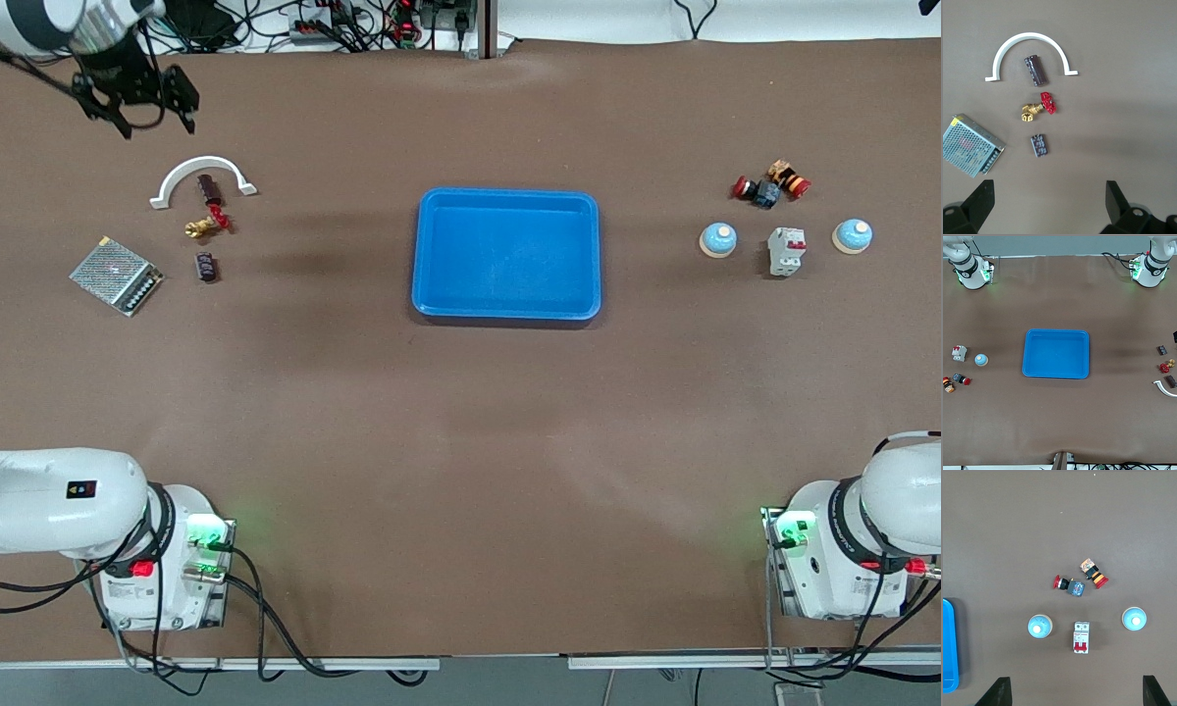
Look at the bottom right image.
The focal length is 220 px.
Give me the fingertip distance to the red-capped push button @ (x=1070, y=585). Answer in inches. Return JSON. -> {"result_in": 16.5}
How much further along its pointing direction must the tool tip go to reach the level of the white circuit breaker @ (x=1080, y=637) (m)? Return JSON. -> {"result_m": 0.376}
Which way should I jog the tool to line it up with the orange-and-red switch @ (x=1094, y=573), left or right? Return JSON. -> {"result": "right"}
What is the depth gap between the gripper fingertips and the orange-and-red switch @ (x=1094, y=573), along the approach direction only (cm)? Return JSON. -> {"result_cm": 42.0}
